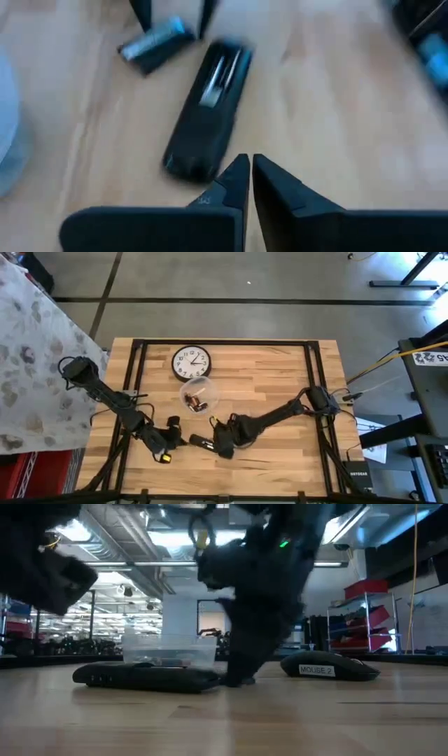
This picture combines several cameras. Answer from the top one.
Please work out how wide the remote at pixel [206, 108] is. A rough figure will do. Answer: 43 mm
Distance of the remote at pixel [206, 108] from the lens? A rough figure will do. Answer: 182 mm
